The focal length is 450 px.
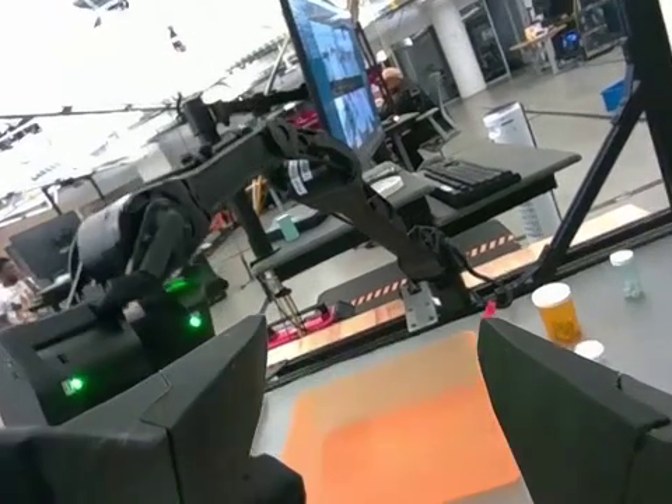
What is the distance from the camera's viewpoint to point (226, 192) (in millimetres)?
358

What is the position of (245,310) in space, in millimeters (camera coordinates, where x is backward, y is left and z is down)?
(-3661, 731, 470)

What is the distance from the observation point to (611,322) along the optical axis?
21.83 inches

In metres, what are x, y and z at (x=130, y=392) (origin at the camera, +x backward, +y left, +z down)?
(-0.067, 0.031, 0.021)

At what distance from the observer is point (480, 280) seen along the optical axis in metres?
0.75

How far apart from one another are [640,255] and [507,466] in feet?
1.32

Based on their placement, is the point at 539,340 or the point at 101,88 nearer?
the point at 539,340

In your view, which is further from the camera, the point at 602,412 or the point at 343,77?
the point at 343,77

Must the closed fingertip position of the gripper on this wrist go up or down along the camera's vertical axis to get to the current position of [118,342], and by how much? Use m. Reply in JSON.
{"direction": "down", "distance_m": 0.033}

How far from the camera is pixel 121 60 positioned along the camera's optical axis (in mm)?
3857

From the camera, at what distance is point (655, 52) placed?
572 millimetres

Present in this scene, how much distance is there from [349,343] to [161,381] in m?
0.74

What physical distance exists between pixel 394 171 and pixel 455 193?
1.161 ft

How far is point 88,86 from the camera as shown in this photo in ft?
12.64

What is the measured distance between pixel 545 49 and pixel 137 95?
412.8 centimetres

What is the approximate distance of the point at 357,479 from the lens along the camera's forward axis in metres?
0.51

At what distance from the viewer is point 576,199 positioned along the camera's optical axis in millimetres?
666

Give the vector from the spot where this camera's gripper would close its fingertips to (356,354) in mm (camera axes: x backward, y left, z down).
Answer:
(-647, -24, 152)

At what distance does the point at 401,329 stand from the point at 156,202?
0.55 meters

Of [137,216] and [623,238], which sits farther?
[623,238]

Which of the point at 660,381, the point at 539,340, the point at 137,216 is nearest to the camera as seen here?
the point at 539,340

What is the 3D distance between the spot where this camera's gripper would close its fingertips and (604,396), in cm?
5.2

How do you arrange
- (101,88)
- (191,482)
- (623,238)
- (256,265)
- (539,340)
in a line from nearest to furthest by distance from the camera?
(191,482) → (539,340) → (623,238) → (256,265) → (101,88)

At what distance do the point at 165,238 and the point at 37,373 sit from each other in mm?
100

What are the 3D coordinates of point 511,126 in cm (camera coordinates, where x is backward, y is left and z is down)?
(-187.0, -72.3, -51.6)

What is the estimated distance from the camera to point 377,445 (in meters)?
0.55

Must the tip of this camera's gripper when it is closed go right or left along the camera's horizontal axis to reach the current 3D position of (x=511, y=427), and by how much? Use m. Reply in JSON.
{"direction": "right", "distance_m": 0.026}
